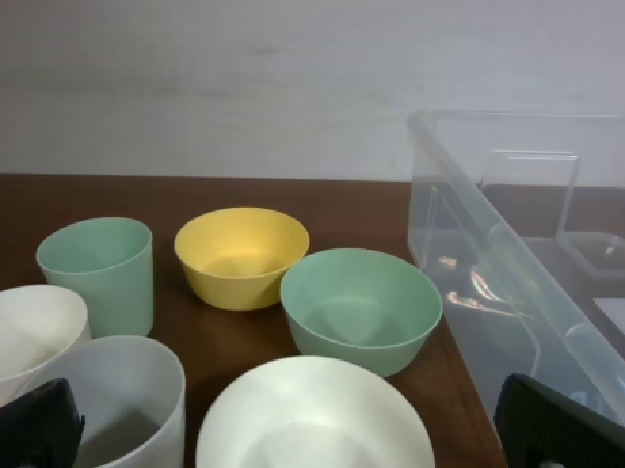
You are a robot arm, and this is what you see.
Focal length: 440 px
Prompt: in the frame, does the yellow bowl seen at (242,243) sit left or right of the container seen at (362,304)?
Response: left

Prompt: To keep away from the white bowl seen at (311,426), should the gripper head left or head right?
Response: left

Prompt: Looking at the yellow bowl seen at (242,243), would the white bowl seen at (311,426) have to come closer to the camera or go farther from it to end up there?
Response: farther

